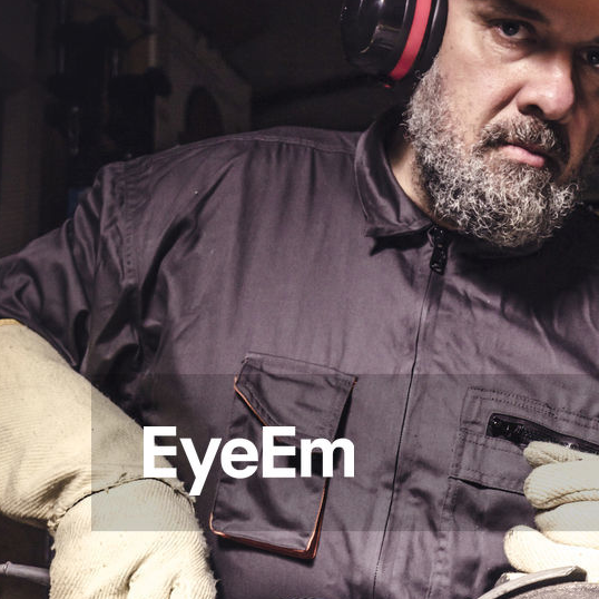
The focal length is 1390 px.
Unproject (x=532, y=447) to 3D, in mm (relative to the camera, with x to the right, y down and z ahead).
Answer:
(176, 111, 1038)

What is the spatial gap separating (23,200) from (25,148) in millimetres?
97

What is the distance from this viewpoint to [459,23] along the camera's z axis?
1292mm

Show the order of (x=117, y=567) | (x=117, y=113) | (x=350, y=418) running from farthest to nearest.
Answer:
(x=117, y=113), (x=350, y=418), (x=117, y=567)

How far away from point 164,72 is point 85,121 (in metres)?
0.21

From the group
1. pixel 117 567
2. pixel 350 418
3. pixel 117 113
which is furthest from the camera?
pixel 117 113

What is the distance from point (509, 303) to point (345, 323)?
0.15 m

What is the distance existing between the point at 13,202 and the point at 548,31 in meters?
1.40

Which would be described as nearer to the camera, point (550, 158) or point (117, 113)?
point (550, 158)

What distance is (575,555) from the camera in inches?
37.5

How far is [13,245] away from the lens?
244 centimetres

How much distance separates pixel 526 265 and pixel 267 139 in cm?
29

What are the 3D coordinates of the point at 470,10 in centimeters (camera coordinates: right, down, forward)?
(15, -26, 128)

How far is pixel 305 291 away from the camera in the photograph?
4.18ft

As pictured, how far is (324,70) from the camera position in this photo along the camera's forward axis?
3058 millimetres

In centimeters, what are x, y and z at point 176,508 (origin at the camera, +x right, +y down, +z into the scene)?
(-10, 16, 107)

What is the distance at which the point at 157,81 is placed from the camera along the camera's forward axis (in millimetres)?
2633

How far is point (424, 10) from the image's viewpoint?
1.27m

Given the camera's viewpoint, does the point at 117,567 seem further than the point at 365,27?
No

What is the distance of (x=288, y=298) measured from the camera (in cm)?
127

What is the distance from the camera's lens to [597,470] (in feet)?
3.26

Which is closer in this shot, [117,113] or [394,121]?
[394,121]

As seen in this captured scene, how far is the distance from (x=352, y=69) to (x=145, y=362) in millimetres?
1798
